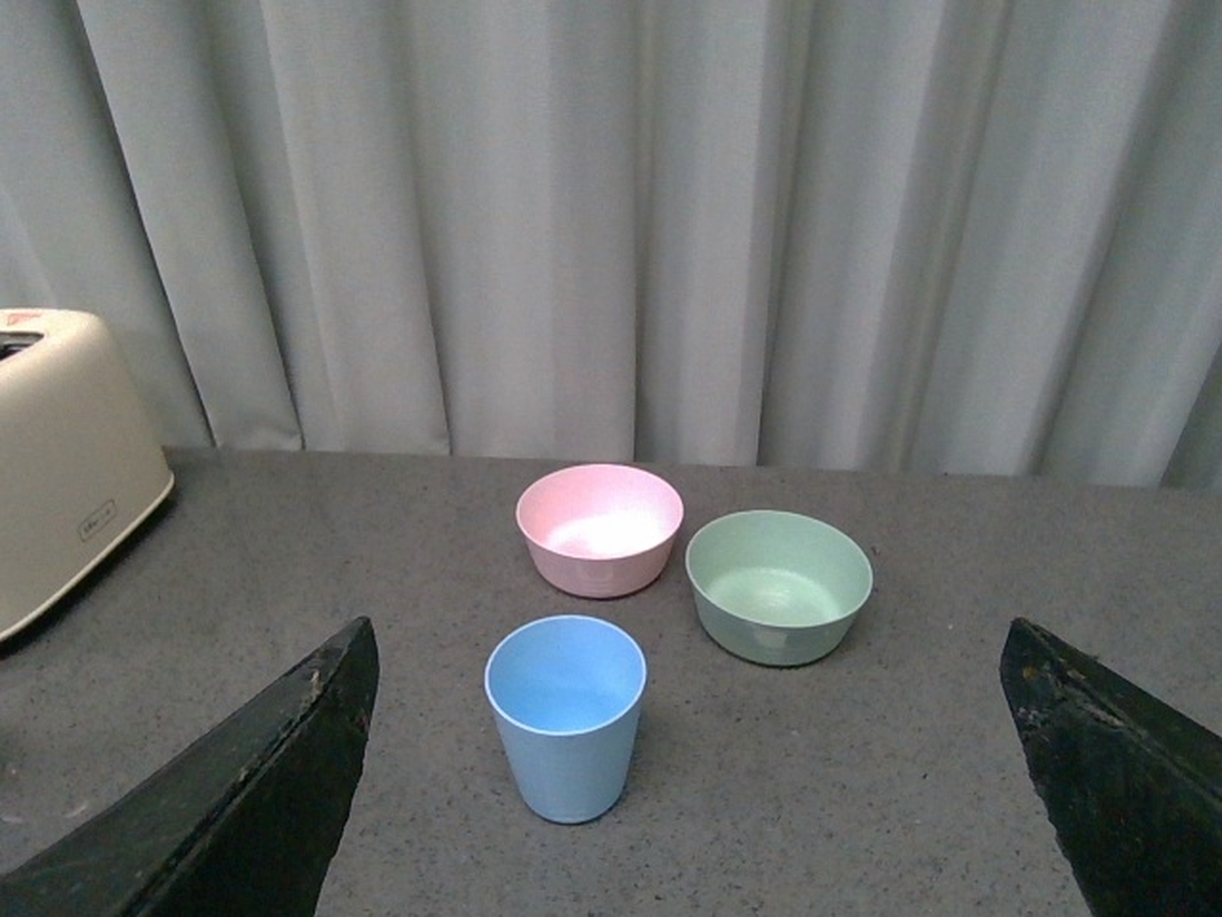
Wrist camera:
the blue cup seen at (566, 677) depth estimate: 41 cm
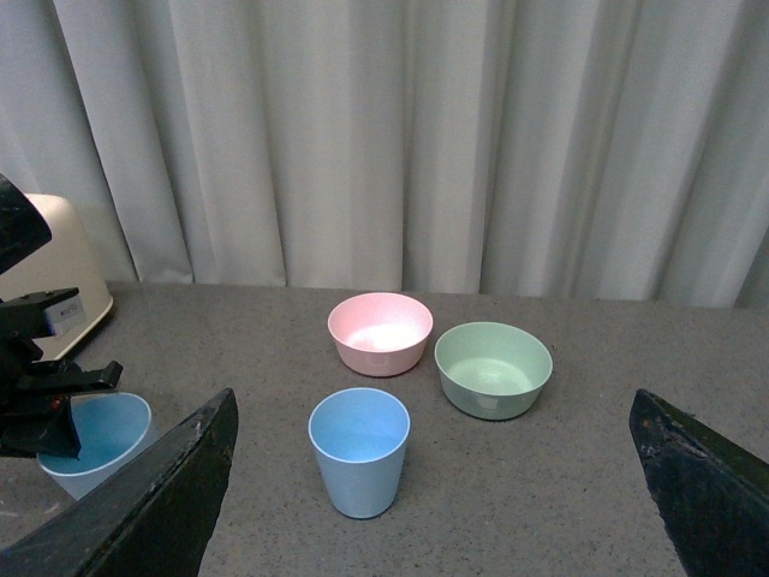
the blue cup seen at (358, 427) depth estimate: 41 cm
